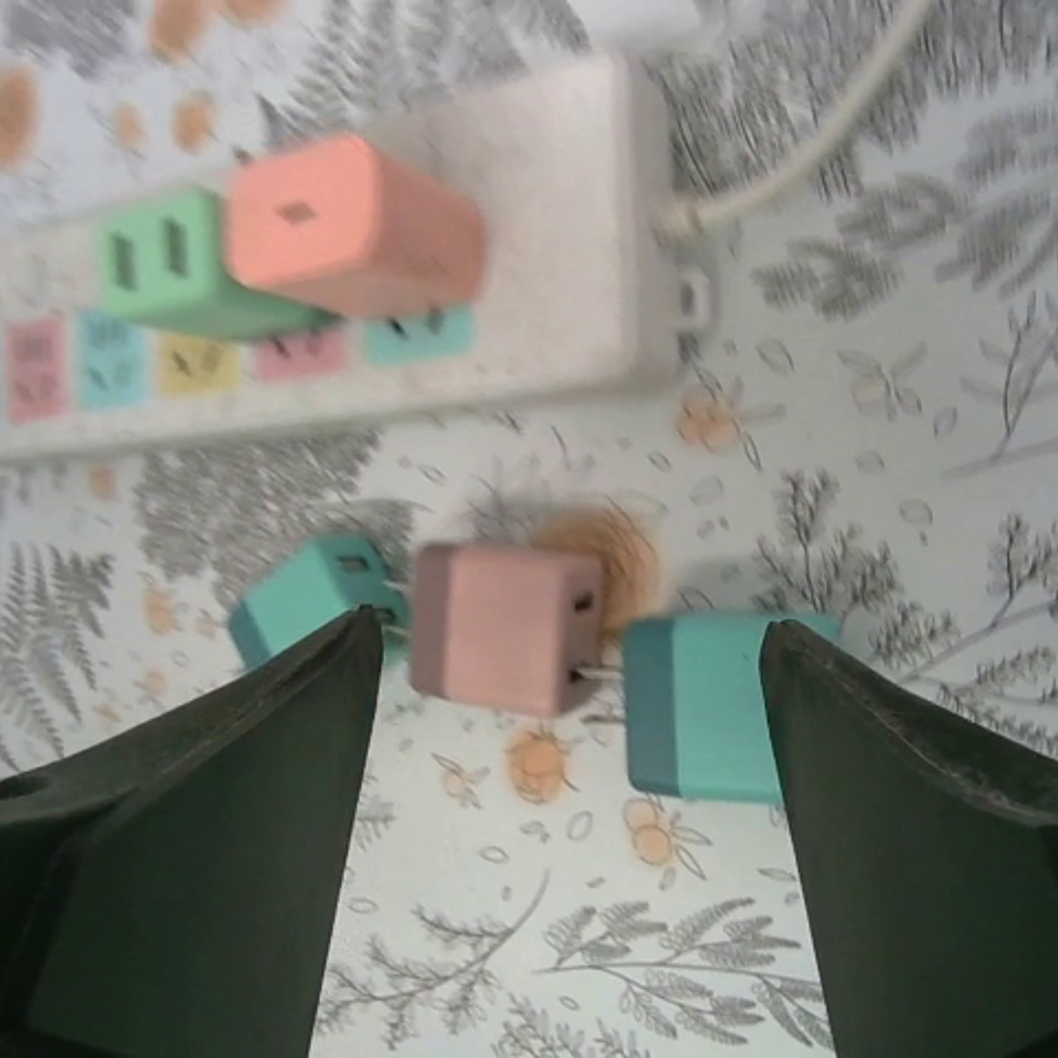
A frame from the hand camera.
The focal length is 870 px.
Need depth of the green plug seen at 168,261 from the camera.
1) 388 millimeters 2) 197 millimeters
2
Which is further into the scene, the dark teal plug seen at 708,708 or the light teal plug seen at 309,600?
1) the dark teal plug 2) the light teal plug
2
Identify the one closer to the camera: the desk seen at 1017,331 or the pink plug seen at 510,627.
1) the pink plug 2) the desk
2
